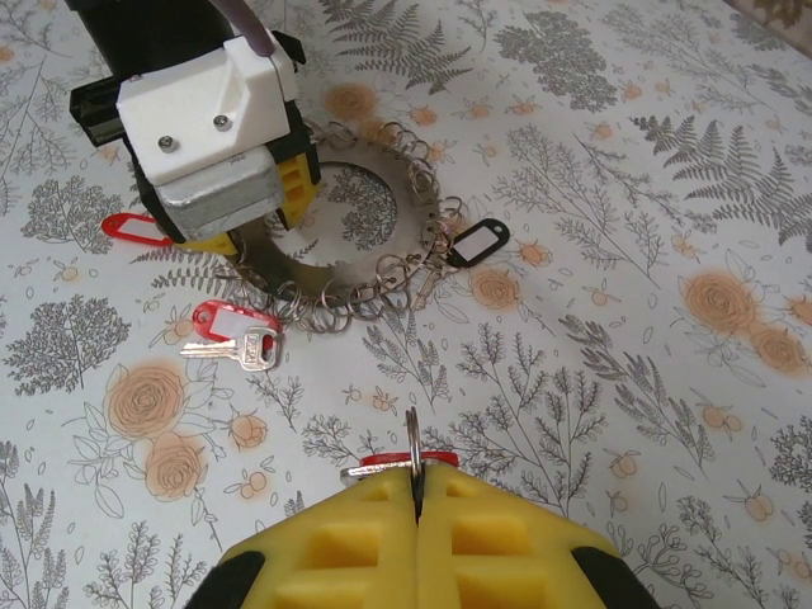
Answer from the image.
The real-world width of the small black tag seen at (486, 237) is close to two centimetres.
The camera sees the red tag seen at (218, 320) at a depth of twenty-eight centimetres.
